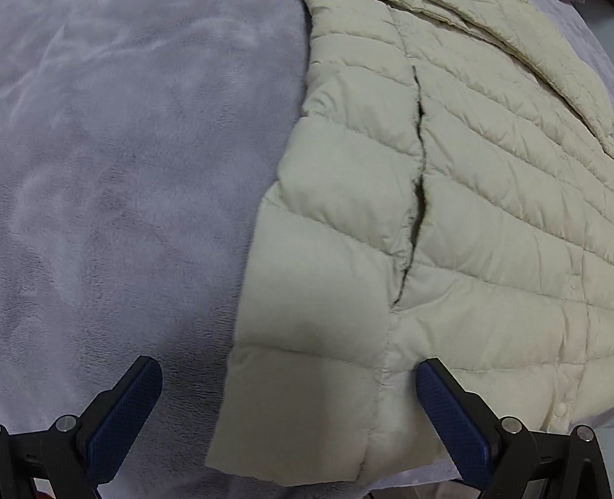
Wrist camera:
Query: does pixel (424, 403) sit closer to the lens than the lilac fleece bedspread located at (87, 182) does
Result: Yes.
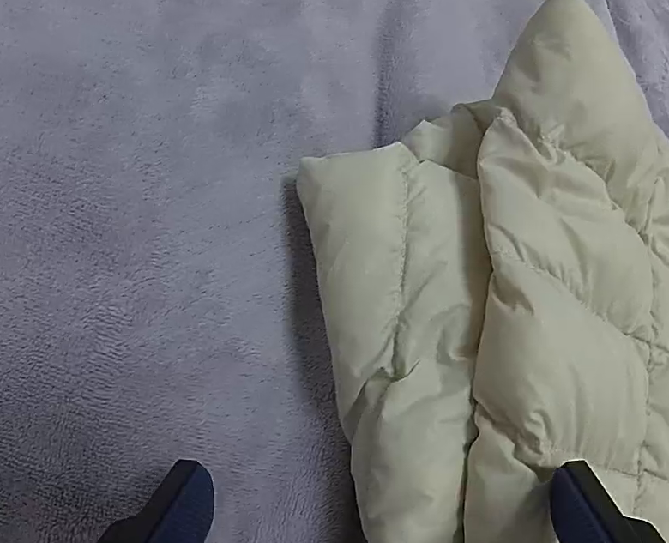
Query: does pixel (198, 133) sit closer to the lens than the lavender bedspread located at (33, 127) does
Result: No.
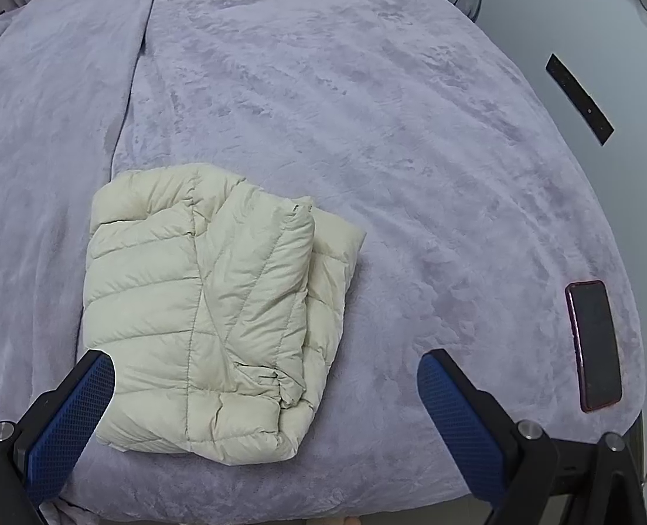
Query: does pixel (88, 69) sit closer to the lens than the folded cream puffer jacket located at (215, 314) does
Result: No.
